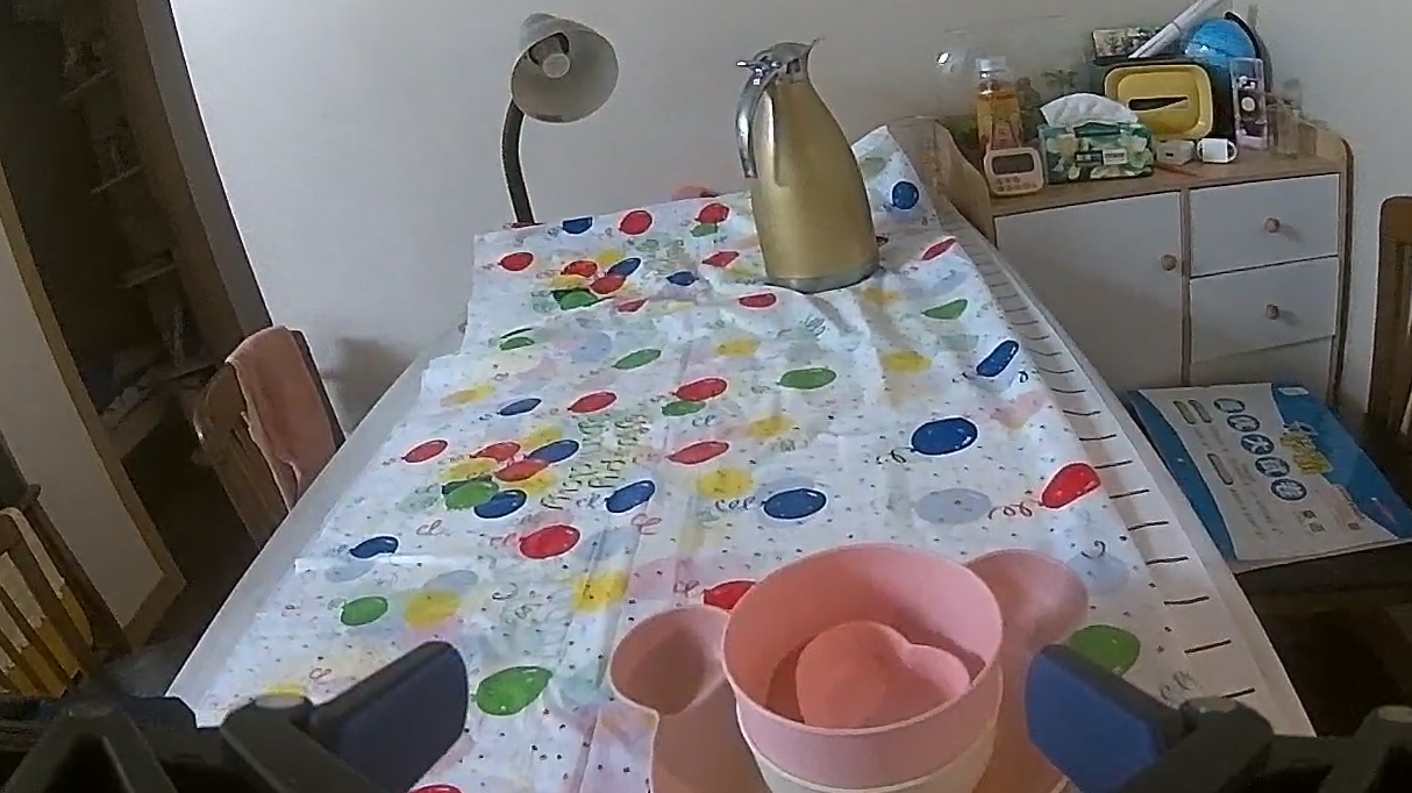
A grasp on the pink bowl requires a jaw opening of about 11.3 cm.
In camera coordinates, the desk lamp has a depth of 104.7 cm.
